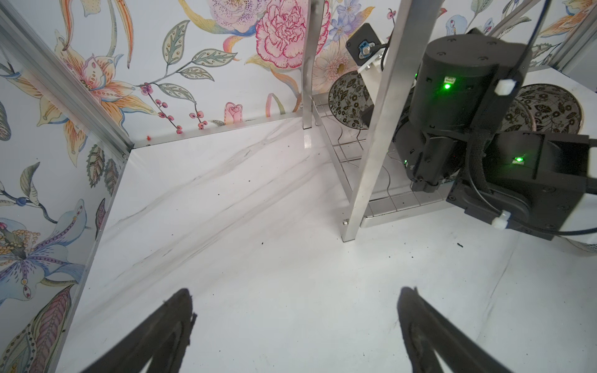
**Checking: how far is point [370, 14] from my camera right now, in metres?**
It's 0.440 metres away.

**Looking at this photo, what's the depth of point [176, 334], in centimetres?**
Looks like 8.3 centimetres.

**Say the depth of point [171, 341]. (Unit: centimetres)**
Roughly 8.2 centimetres from the viewpoint.

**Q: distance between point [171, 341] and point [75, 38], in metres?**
Approximately 0.528 metres.

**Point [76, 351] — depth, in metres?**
That's 0.278 metres.

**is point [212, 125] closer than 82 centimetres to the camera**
Yep.

